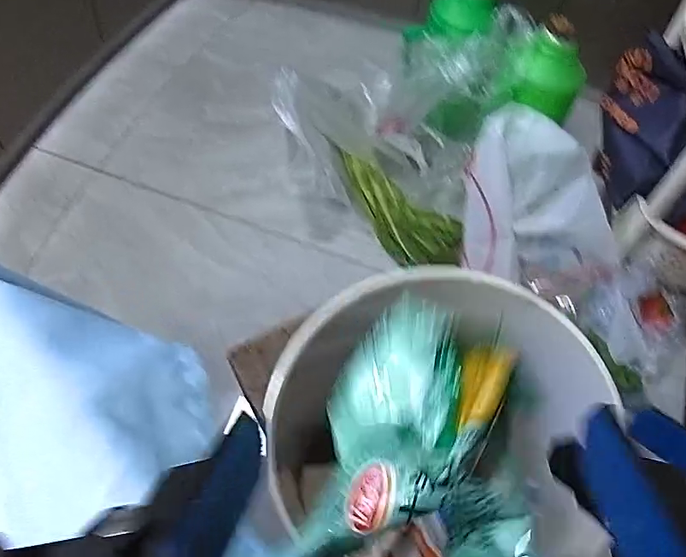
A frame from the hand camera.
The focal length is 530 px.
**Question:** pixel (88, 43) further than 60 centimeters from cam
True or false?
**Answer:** true

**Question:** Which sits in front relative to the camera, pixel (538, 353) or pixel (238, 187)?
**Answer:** pixel (538, 353)

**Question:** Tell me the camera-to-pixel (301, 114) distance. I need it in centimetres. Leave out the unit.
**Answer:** 71.8

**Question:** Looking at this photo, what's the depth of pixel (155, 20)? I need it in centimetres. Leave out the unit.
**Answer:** 115.1

